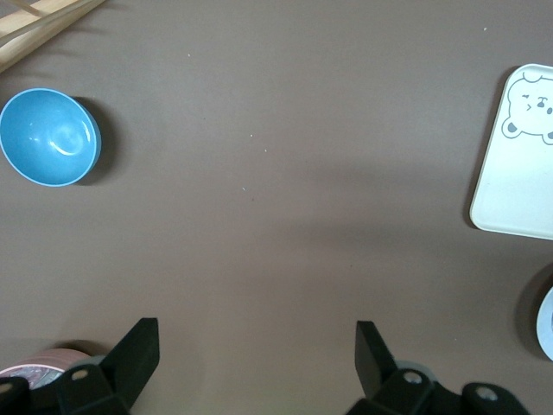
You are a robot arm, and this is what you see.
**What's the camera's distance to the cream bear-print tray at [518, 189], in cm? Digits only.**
55.9

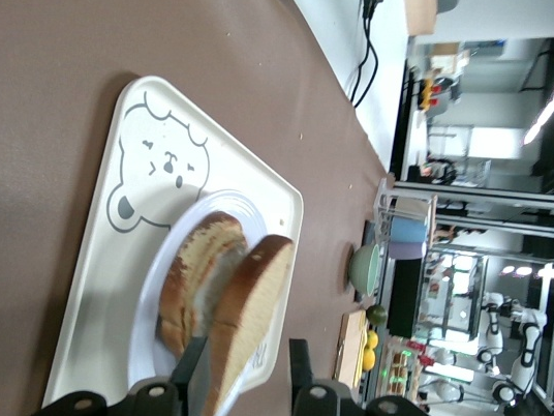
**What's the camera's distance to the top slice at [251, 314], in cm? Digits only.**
28.9

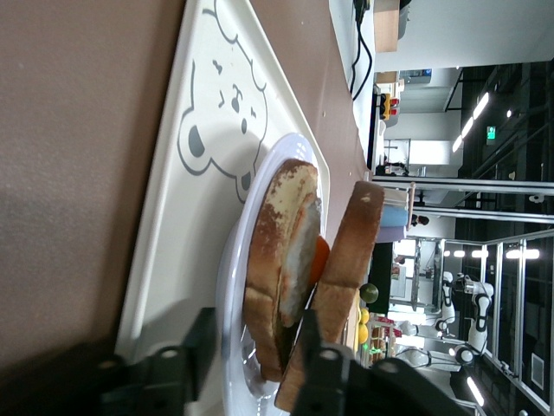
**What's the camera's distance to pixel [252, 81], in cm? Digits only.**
24.4

